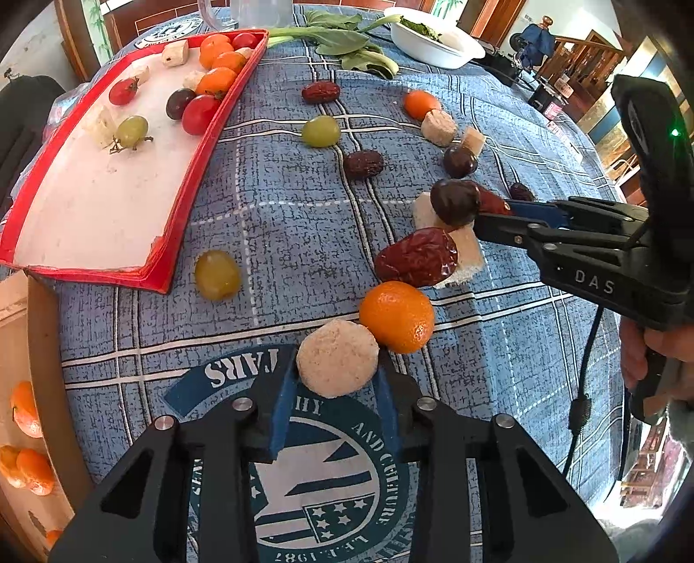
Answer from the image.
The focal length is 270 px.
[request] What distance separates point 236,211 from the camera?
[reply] Estimated at 145 mm.
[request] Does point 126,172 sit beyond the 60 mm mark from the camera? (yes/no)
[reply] yes
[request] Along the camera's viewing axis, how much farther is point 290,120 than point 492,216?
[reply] Around 37 mm, I think.
